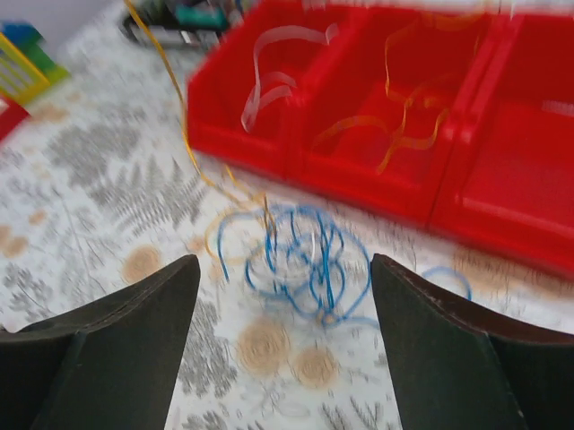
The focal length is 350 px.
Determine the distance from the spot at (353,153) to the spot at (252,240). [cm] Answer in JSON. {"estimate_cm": 12.4}
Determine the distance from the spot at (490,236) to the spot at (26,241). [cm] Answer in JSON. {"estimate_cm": 45.3}
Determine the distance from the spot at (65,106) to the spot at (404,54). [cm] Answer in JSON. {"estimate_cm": 48.0}
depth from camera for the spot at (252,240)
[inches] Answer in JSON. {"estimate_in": 12.3}
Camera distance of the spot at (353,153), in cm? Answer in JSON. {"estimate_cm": 32.9}
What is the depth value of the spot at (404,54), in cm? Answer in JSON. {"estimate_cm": 33.0}
